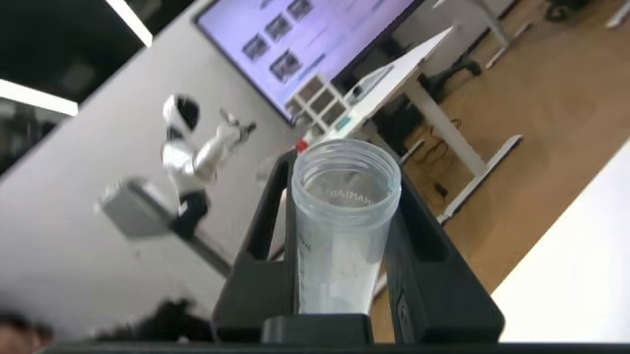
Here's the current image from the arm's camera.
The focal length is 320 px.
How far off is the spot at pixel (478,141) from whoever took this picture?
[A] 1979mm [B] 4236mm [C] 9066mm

A

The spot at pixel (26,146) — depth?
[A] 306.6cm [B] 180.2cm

A

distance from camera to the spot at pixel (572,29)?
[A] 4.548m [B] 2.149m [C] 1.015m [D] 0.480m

B

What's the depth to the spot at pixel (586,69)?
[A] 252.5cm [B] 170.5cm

B

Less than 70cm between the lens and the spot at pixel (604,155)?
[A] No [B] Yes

A

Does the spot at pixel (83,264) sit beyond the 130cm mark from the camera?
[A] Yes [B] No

A

